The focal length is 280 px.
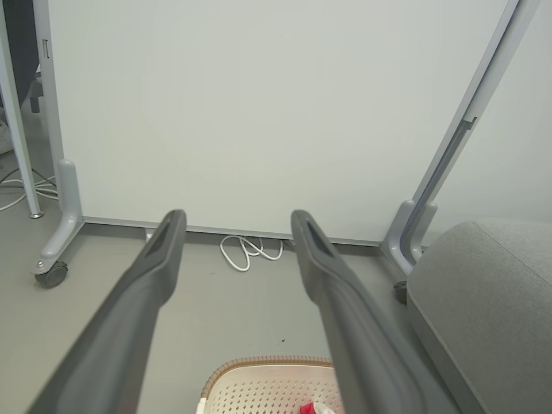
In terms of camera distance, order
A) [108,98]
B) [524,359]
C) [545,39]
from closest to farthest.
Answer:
[524,359] < [108,98] < [545,39]

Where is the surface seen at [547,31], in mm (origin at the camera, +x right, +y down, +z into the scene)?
(629, -405, 656)

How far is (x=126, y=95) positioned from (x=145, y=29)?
144mm

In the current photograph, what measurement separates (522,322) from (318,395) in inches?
13.15

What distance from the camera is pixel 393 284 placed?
2.936ft

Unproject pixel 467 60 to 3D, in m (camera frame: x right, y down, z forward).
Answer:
(0.447, -0.344, 0.673)

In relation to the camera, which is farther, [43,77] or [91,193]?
[91,193]

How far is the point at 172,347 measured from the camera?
1.839ft

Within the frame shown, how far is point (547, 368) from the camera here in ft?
1.32

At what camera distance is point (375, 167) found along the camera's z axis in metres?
0.79

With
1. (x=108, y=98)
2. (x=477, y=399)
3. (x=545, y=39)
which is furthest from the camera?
(x=545, y=39)

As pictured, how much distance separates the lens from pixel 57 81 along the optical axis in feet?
1.78

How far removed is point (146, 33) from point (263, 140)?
1.114ft

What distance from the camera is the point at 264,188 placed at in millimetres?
763

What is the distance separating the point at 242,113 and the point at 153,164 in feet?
0.84

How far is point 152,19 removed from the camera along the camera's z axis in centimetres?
51.9

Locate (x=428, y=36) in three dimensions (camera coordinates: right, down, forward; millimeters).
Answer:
(337, -377, 629)

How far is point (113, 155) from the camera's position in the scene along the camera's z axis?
2.121ft

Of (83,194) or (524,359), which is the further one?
(83,194)

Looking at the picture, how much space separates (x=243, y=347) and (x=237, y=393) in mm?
164

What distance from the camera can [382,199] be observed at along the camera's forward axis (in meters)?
0.85

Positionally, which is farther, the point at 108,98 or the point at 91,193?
the point at 91,193

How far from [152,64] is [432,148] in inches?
28.80
